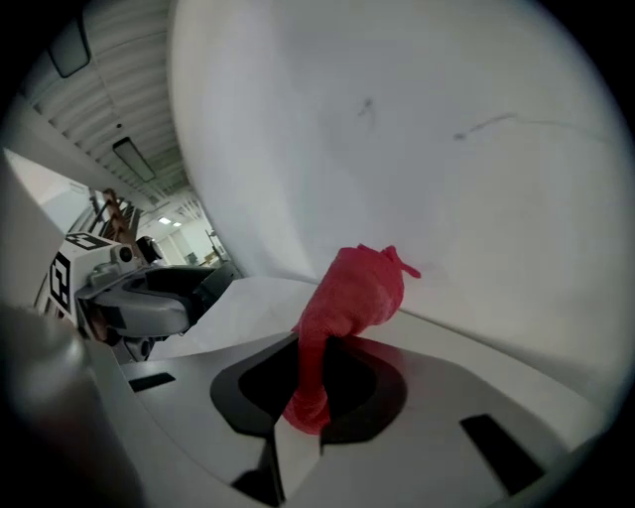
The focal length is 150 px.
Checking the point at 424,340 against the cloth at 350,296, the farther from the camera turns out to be the point at 424,340.
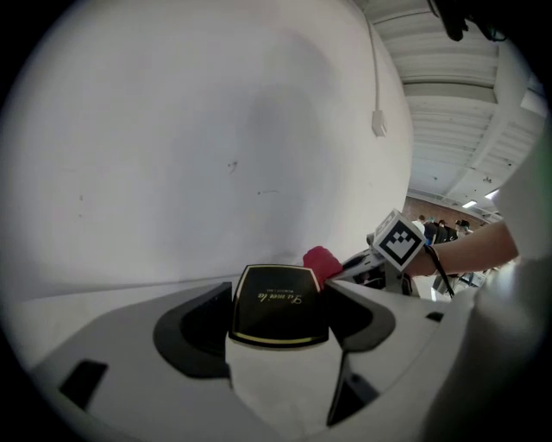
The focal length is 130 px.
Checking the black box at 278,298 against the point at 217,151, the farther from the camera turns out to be the point at 217,151.
